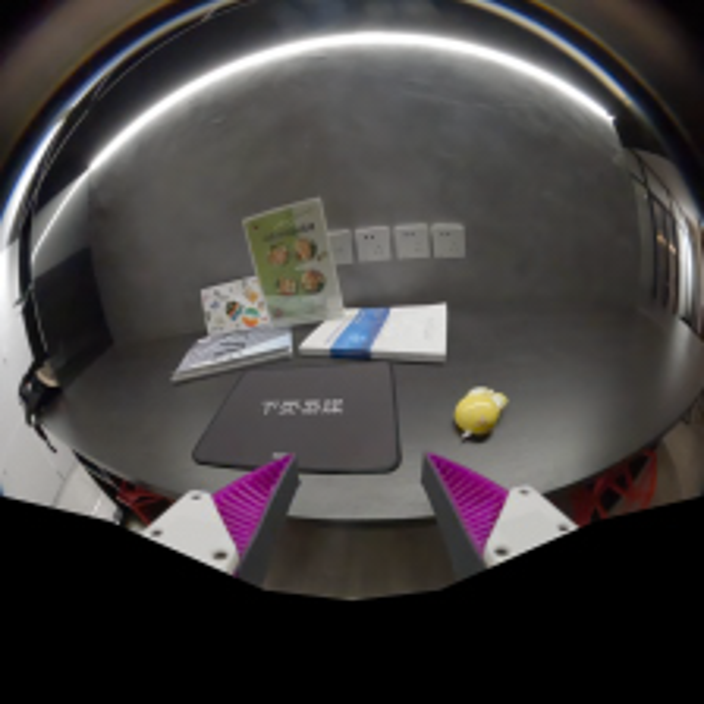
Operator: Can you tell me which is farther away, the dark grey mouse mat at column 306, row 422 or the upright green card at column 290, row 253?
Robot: upright green card
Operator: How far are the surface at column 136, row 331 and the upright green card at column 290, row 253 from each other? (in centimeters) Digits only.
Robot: 78.8
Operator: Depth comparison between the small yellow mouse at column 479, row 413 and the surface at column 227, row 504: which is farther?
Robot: small yellow mouse at column 479, row 413
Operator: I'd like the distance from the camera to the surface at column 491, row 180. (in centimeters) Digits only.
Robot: 56.8
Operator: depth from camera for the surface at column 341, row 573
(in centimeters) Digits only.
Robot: 89.6
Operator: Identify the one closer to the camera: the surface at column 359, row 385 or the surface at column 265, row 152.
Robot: surface at column 359, row 385
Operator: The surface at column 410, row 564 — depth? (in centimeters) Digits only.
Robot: 90.3
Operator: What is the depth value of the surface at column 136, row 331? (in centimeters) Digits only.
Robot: 86.6
